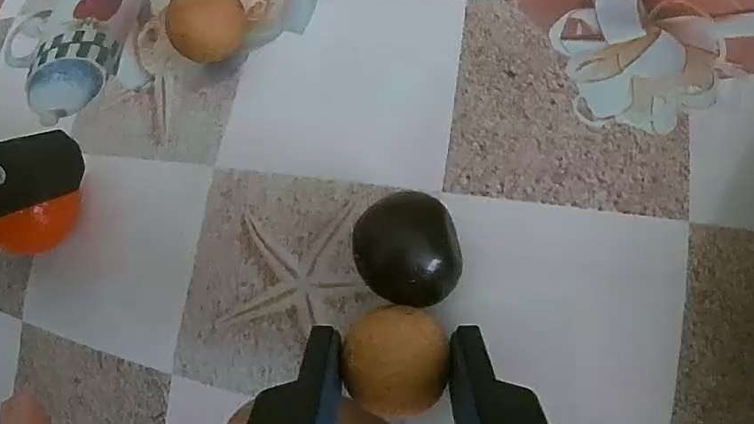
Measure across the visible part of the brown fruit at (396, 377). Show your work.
Actual size ~ 2.4 cm
Opposite edges: (396, 305), (396, 418)
Apparent size = 418 - 305 = 113 px
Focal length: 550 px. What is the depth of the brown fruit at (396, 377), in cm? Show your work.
Depth = focal length * actual size / apparent size = 550 * 2.4 / 113 = 11.7 cm
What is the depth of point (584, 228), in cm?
12.9
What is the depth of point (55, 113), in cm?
17.1
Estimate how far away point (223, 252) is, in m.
0.144
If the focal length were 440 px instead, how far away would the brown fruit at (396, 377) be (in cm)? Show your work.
Depth = focal length * actual size / apparent size = 440 * 2.4 / 113 = 9.3 cm
